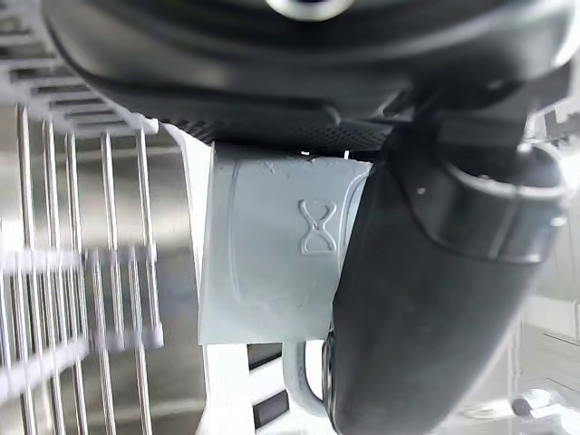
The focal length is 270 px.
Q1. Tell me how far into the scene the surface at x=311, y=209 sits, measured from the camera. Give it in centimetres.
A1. ~7.7 cm

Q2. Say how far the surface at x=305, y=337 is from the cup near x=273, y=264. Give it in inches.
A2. ~0.9 in

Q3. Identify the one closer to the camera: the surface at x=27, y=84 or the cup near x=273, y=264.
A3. The cup near x=273, y=264

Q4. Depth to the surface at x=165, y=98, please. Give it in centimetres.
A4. ~5.1 cm

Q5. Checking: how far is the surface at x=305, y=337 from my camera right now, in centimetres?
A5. ~8.0 cm

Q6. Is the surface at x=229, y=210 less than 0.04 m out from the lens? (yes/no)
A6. No

